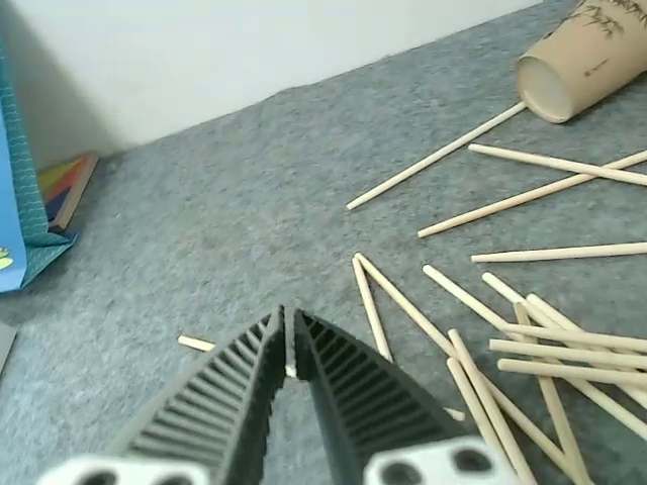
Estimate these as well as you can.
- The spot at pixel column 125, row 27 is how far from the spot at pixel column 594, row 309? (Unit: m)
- 0.452 m
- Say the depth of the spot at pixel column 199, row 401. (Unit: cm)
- 9.3 cm
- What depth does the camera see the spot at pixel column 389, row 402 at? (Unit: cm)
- 9.3 cm
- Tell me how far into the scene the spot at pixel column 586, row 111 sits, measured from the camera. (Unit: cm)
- 31.9 cm
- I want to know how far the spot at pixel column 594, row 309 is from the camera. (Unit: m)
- 0.233 m
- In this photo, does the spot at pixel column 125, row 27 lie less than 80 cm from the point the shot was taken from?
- yes
